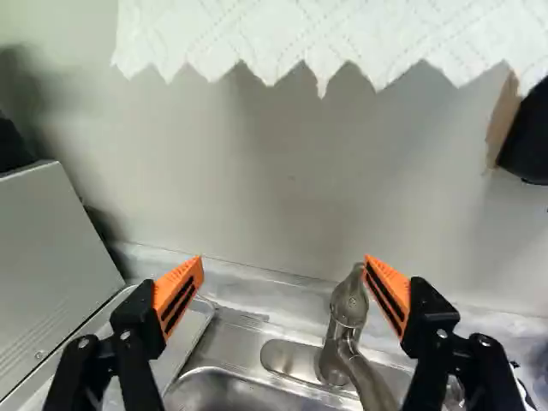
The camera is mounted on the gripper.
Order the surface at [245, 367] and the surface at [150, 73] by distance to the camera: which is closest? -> The surface at [150, 73].
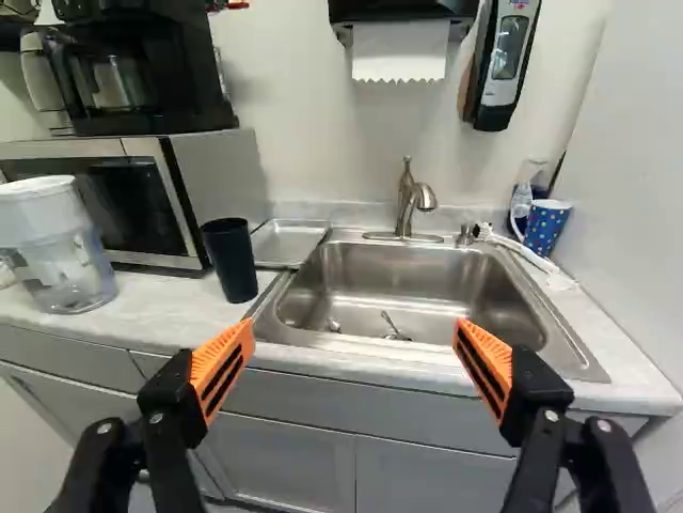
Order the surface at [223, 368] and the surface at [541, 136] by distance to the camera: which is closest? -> The surface at [223, 368].
